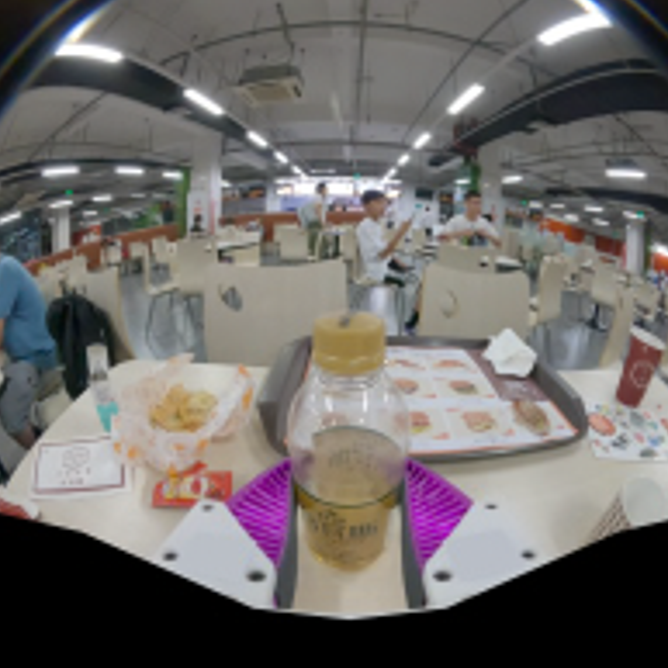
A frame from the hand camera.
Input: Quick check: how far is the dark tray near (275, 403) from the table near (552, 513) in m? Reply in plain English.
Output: Somewhere around 0.321 m.
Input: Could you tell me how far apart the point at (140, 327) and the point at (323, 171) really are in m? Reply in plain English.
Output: It's about 6.127 m.
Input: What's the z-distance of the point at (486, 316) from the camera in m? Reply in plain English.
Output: About 0.674 m from the camera.
